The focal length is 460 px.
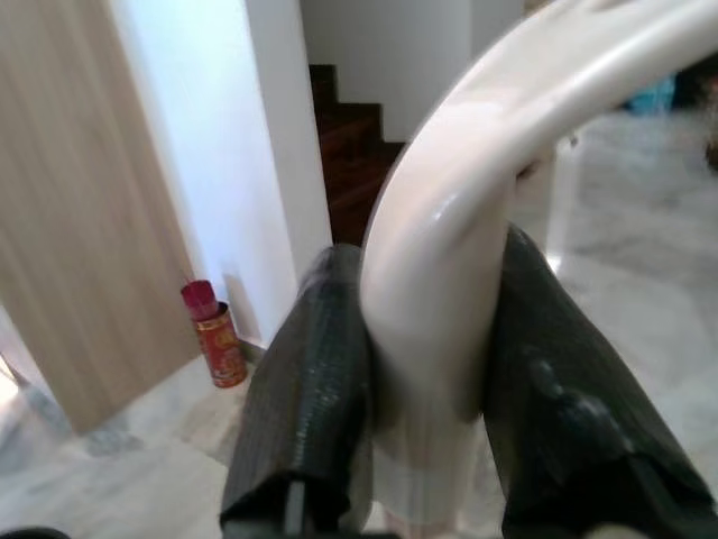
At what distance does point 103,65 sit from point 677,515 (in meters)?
1.211

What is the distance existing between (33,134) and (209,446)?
30.31 inches

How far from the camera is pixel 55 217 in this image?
0.981 metres

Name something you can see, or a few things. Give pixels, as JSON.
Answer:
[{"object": "dustpan handle", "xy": [448, 257]}]

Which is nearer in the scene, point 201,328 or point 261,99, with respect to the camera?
point 261,99

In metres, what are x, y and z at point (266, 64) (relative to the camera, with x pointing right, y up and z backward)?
(-0.177, 0.368, -0.854)

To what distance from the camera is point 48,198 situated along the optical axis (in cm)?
96.4

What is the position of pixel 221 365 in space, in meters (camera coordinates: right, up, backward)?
(-0.367, -0.278, -1.195)

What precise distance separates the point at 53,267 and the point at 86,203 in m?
0.158

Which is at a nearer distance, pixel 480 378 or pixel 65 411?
pixel 480 378

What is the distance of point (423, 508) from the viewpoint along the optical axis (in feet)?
0.301

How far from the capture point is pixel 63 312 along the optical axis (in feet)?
3.385

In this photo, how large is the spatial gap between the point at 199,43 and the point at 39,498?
1013 mm

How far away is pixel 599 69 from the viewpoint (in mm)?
81

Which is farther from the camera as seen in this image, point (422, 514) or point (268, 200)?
point (268, 200)

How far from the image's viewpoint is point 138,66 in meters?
1.025

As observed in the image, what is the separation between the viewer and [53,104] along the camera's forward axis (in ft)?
3.086

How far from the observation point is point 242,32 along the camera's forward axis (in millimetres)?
830
